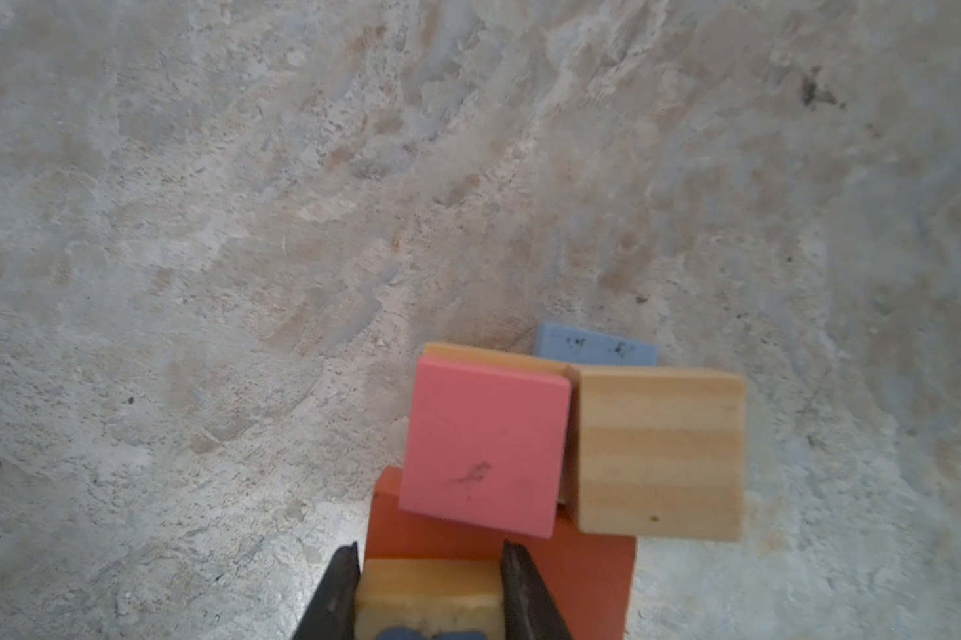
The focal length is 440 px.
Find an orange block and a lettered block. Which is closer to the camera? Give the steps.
Orange block: pixel (584, 564), depth ≈ 9.8 cm
Lettered block: pixel (427, 605), depth ≈ 7.6 cm
Depths: 7.6 < 9.8
Answer: lettered block
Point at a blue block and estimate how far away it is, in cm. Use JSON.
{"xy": [562, 343], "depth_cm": 11.4}
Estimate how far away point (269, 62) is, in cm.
13.6
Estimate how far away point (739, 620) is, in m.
0.124
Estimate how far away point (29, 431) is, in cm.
14.3
